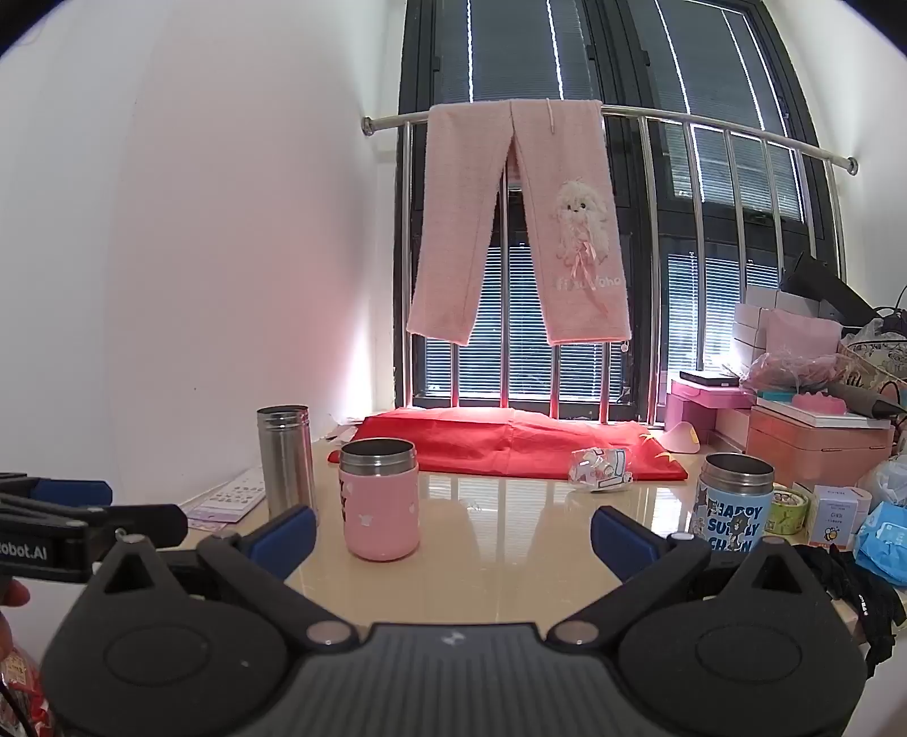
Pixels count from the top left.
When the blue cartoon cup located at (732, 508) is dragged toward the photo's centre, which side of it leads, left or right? left
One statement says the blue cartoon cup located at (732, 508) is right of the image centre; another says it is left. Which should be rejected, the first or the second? the second
